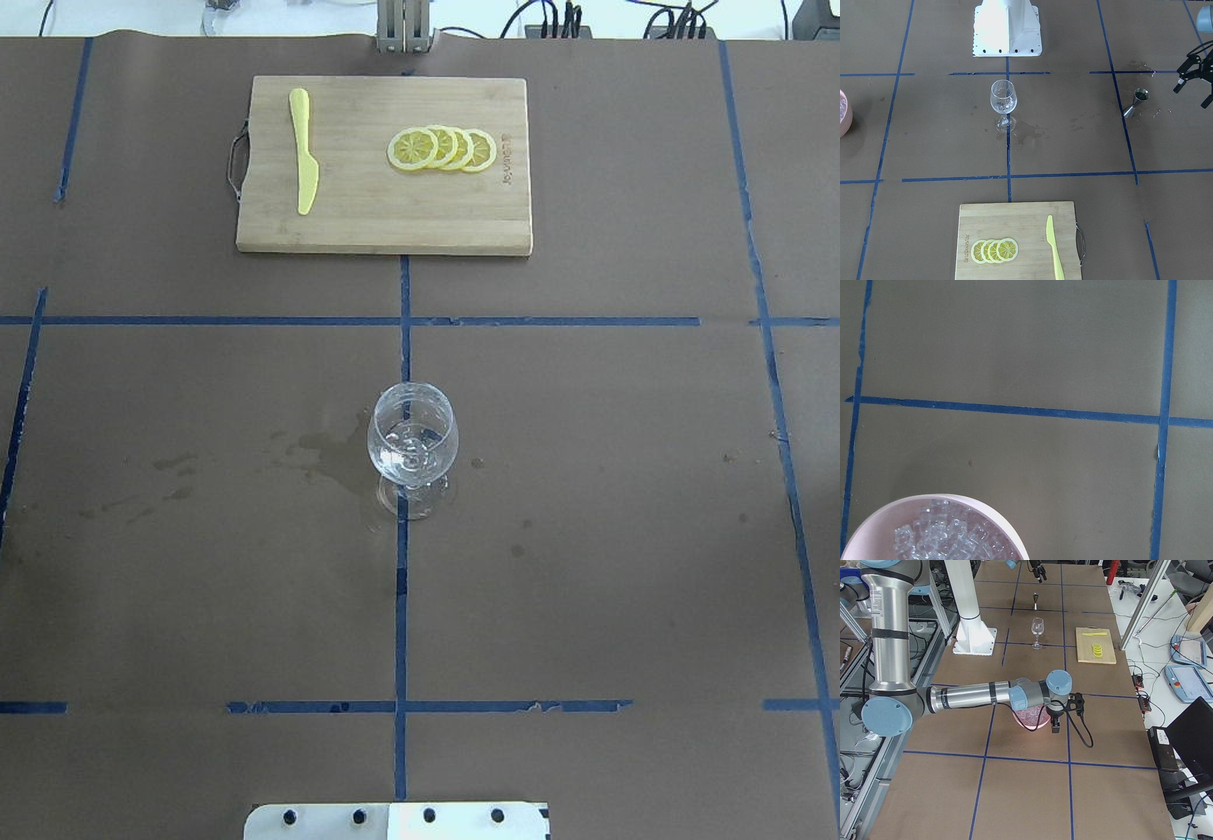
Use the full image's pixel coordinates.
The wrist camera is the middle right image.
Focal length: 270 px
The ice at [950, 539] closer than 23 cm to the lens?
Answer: no
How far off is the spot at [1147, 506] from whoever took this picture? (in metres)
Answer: about 0.320 m
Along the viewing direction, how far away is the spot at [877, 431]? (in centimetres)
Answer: about 36.9 cm
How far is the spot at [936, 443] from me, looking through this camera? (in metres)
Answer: about 0.357 m
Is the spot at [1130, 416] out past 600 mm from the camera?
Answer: no
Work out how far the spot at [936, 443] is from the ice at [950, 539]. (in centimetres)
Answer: about 12.2 cm
